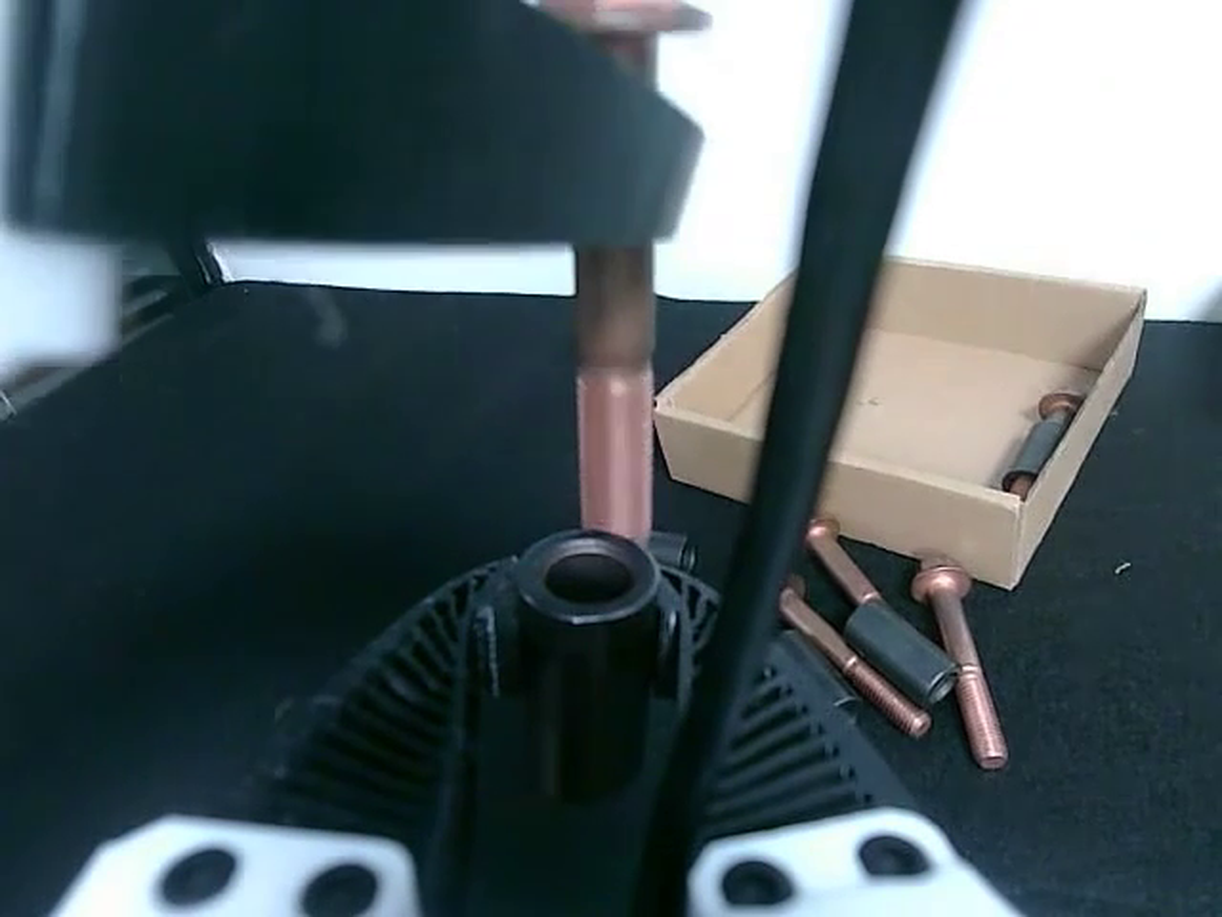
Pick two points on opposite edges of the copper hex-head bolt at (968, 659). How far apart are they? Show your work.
Physical size ≈ 7.2 cm
Opposite edges: (929, 556), (1008, 761)
Size in the image = √((1008 - 929)² + (761 - 556)²) = 220 px
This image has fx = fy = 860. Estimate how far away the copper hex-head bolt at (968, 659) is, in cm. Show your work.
Depth = focal length · physical size / size in the image = 860 · 7.2 / 220 = 28.1 cm
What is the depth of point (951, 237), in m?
0.421
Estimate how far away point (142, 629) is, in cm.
35.0
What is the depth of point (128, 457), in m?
0.472
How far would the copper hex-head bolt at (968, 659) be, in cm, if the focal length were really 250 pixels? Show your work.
Depth = focal length · physical size / size in the image = 250 · 7.2 / 220 = 8.2 cm
